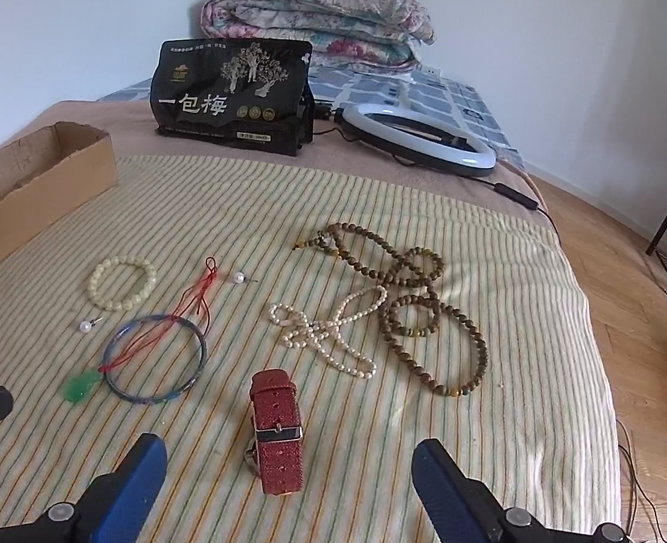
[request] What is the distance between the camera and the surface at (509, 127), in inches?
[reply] approximately 58.8 in
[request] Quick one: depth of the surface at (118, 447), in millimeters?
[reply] approximately 163 mm
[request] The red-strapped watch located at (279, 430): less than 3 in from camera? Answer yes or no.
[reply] no
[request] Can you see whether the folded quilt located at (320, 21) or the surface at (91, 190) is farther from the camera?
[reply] the folded quilt located at (320, 21)
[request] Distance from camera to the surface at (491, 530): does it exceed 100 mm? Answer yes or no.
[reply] no
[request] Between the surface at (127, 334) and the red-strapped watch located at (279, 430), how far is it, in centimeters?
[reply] approximately 14.5 cm
